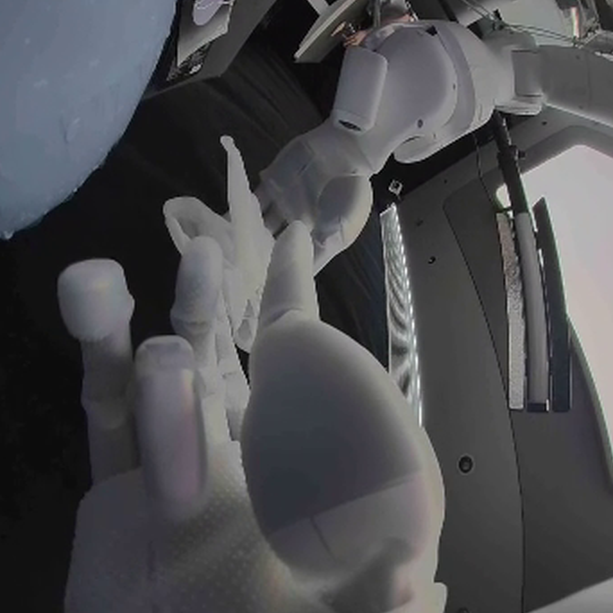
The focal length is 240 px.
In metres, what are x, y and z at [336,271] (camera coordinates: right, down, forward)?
(0.181, -0.170, 1.457)

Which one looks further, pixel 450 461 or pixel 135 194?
pixel 450 461

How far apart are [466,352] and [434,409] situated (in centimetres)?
37.2

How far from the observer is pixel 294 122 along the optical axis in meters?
1.688

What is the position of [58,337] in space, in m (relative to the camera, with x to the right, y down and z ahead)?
(-0.510, 0.043, 0.324)

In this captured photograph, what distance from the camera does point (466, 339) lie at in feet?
4.711

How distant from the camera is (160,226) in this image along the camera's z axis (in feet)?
1.973

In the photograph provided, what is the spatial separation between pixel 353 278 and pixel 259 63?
5.233 ft

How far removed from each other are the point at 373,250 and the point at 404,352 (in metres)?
0.883

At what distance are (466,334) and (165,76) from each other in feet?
5.967

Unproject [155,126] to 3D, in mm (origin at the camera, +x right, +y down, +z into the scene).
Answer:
(-521, -534, 666)

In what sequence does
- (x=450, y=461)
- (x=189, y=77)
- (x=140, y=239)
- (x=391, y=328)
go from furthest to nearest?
(x=391, y=328)
(x=450, y=461)
(x=140, y=239)
(x=189, y=77)

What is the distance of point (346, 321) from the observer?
1.385 meters

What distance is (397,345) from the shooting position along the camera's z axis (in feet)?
5.908

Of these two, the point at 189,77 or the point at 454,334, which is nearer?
the point at 189,77

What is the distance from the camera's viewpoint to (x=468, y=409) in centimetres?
119.9

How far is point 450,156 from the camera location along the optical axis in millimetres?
2479

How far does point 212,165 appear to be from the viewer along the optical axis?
84.7 centimetres

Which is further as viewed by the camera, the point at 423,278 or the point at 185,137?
the point at 423,278

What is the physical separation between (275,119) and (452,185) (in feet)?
6.663

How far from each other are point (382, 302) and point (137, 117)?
1.945 m

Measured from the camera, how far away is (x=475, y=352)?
4.415 ft

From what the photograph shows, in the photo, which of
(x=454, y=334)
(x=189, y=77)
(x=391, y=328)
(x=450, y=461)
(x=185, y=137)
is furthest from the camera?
(x=391, y=328)
